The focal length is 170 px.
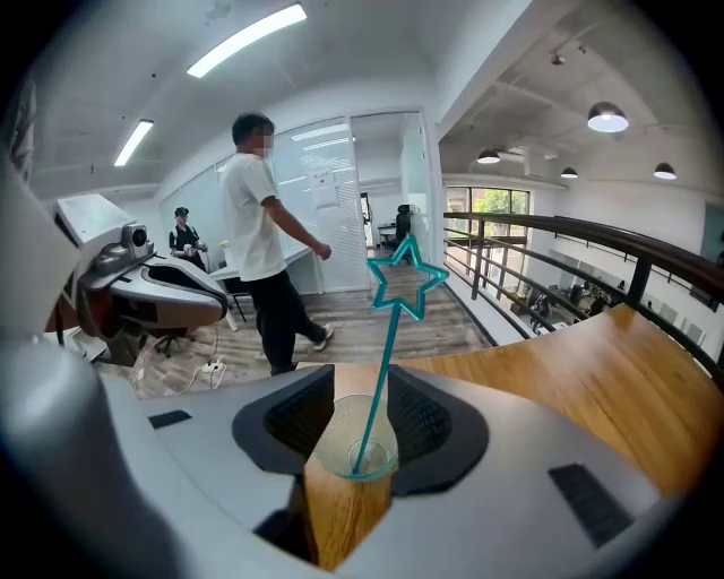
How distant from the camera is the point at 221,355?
130.9cm

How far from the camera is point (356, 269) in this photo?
2184mm

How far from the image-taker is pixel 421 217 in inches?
83.33

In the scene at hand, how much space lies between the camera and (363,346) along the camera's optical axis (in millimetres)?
1349

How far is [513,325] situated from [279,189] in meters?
2.768

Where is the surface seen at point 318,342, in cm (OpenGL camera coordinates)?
(-37.5, -46.6, -135.0)

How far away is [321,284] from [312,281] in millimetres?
131

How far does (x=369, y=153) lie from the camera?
2.831 metres

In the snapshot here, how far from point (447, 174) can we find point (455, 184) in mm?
473

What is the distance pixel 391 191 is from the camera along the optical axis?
335.7 centimetres

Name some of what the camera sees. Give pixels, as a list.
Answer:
- cup (360, 398)

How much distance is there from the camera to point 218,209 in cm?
197.7

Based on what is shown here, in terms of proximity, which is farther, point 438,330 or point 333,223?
point 333,223

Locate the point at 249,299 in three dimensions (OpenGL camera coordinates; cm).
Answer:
(-177.7, -20.7, -236.7)

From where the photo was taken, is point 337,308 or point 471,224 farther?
point 471,224

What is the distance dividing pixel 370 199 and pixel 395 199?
0.535 m

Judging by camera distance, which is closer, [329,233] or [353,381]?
[353,381]

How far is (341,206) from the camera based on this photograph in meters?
1.891
